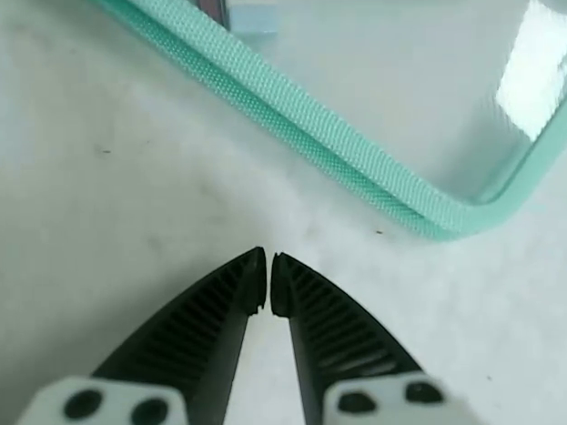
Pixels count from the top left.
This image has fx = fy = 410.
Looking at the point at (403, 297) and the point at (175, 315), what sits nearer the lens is the point at (175, 315).
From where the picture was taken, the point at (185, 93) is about 0.170 m away.
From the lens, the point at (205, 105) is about 0.171 m away.
